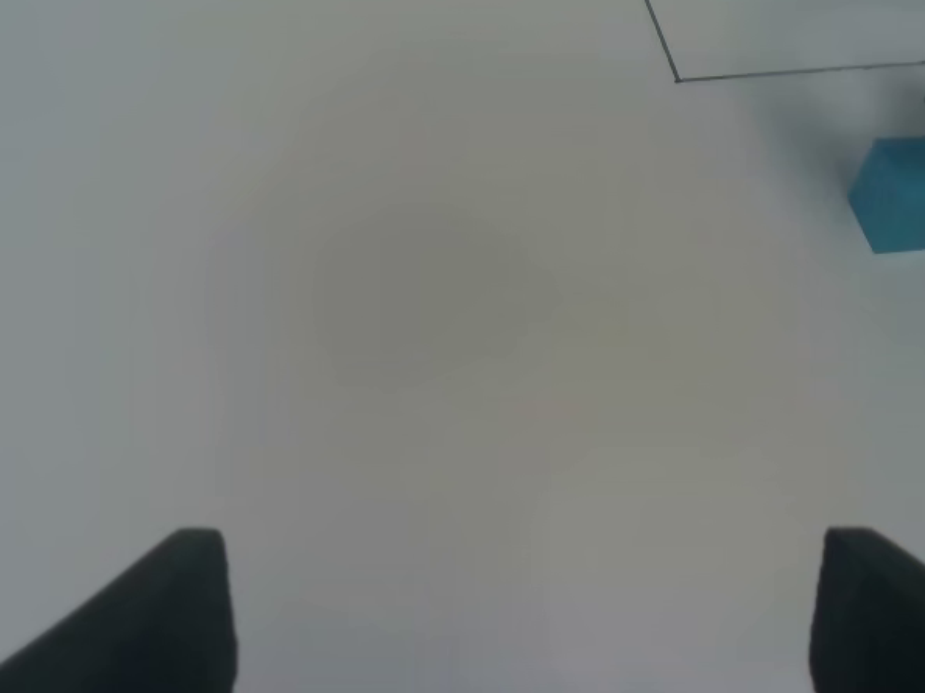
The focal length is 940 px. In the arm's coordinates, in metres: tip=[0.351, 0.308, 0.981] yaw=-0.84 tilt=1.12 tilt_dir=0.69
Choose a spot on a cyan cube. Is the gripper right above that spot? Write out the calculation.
Cyan cube: pixel (917, 192)
Going straight down, the gripper lands: below the picture
Gap right in the picture ≈ 0.199 m
Gap up in the picture ≈ 0.271 m
Picture right, in the arm's axes = (cos(yaw), sin(yaw)) = (cos(-0.84), sin(-0.84)) = (0.667, -0.745)
Picture up, in the arm's axes = (-sin(yaw), cos(yaw)) = (0.745, 0.667)
Move = gap right * picture right + gap up * picture up = 0.199 * (0.667, -0.745) + 0.271 * (0.745, 0.667) = (0.335, 0.033) m
Goal = tip + move = (0.351, 0.308) + (0.335, 0.033) = (0.686, 0.341) m
Distance to move = sqrt(0.335^2 + 0.033^2) = 0.337 m
Lined up (within 0.02 m)? 0.337 >= 0.02, so no
